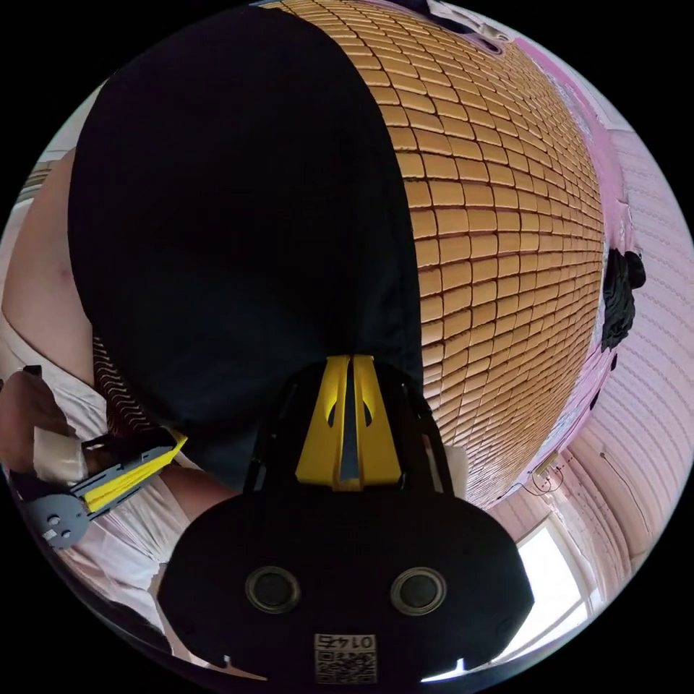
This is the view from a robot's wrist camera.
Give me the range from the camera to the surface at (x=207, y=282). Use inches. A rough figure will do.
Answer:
5 inches
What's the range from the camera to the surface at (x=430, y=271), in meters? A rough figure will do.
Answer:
0.15 meters
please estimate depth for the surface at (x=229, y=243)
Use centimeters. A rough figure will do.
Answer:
11 centimeters
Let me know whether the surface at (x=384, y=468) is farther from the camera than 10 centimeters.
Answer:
nope
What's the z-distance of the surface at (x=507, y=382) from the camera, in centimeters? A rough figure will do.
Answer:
23 centimeters
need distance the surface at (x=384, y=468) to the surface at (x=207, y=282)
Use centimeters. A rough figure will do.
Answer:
15 centimeters
